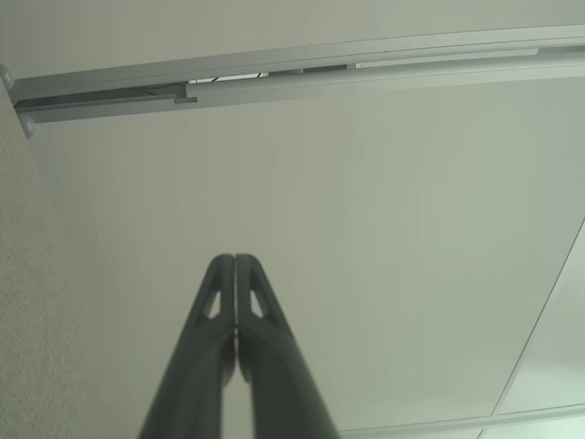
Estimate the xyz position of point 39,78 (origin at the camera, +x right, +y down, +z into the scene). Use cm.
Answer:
(-36.6, -20.5, 53.5)

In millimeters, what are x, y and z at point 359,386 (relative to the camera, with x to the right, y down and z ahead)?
(170, 436, 1033)

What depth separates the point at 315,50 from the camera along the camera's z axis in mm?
604

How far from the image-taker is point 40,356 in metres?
0.281

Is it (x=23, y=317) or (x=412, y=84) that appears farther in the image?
(x=412, y=84)

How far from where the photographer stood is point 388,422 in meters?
1.131

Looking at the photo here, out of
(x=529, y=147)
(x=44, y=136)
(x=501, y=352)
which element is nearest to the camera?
(x=44, y=136)

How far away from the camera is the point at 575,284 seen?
3.128ft

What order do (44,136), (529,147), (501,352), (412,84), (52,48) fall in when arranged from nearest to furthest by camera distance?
1. (52,48)
2. (44,136)
3. (412,84)
4. (529,147)
5. (501,352)

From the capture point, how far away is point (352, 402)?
3.480 feet

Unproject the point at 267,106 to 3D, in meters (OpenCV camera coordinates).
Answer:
(-0.042, -0.178, 0.637)

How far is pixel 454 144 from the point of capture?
0.729 metres

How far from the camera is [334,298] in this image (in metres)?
0.872

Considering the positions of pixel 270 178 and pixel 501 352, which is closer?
pixel 270 178

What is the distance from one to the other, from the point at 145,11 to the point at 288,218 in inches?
16.13

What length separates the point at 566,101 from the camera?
72.4 centimetres

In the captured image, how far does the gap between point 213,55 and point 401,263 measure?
1.795ft

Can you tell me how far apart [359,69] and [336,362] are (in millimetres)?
672

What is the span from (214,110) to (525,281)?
30.19 inches

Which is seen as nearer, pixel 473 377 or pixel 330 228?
pixel 330 228

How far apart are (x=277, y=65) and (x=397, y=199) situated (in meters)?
0.333

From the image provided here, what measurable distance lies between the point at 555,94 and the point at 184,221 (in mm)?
667

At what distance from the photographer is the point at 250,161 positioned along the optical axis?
67.8cm
